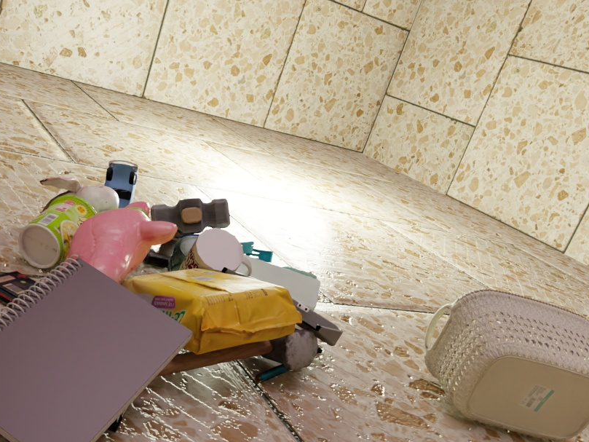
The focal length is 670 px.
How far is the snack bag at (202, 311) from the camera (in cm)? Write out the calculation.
Edge pixels: (123, 283), (301, 320)
True size ≈ 23.5 cm
Size in pixels = √((301 − 123)² + (320 − 283)²) = 182 px
Distance from the camera = focal length × true size / size in pixels = 670 × 23.5 / 182 = 86.5 cm
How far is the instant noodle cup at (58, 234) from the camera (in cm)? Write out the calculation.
Edge pixels: (77, 196), (30, 265)
True size ≈ 12.8 cm
Size in pixels = √((77 − 30)² + (265 − 196)²) = 83 px
Distance from the camera = focal length × true size / size in pixels = 670 × 12.8 / 83 = 103.3 cm
